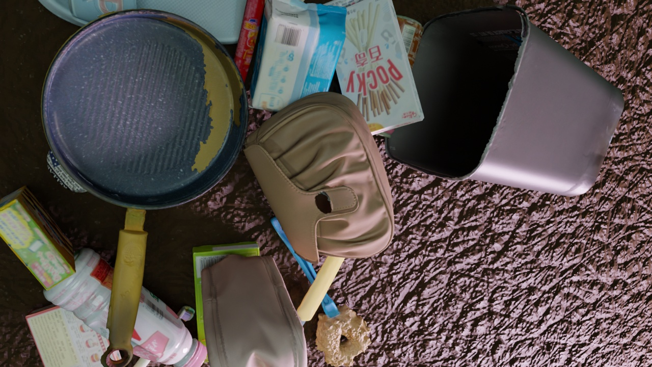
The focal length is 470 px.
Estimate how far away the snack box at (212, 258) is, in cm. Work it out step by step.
Opposite edges: (204, 245), (204, 344)
True size: about 13.2 cm
Size in pixels = 344 - 245 = 99 px
Distance from the camera = focal length * true size / size in pixels = 470 * 13.2 / 99 = 62.7 cm
